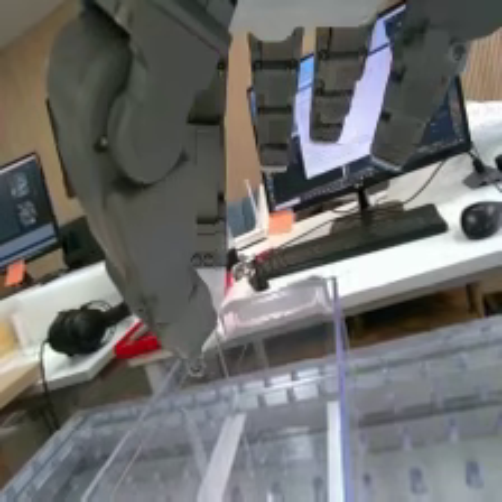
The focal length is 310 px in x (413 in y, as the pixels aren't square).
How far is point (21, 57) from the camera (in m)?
3.038
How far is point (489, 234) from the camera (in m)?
0.508
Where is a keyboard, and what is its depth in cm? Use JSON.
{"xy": [400, 227], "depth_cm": 66.3}
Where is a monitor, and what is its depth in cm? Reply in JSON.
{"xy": [28, 229], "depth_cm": 126.5}
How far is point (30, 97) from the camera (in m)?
3.076
